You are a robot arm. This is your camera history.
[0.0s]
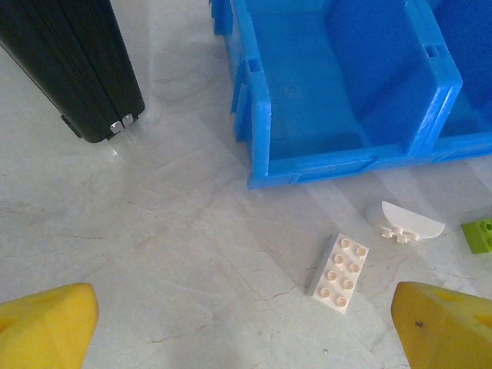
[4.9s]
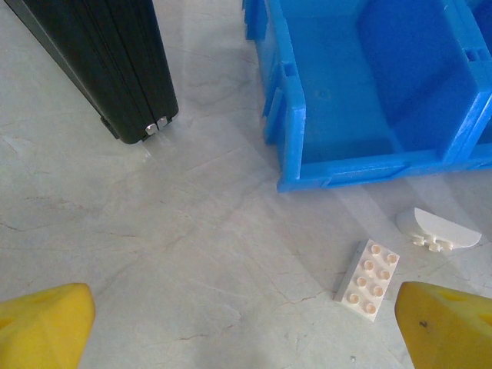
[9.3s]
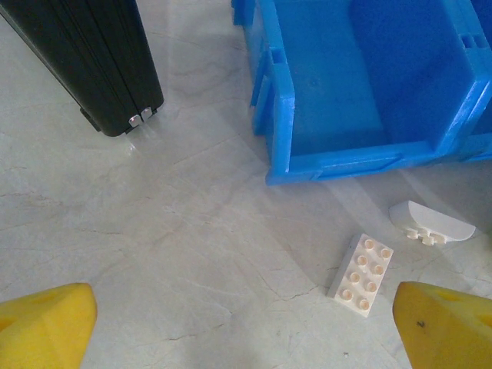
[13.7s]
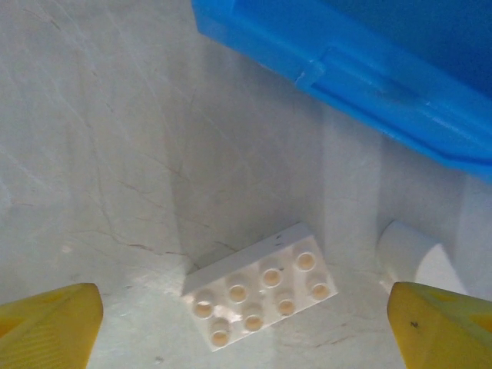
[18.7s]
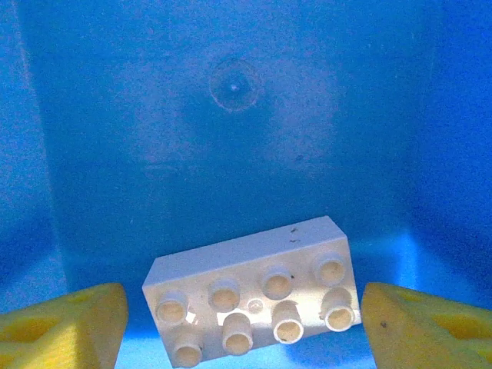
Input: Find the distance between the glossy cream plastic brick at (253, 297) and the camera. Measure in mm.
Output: 91
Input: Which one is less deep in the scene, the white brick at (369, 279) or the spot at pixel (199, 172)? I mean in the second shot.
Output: white brick at (369, 279)
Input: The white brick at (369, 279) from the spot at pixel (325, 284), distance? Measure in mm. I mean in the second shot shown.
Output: 39
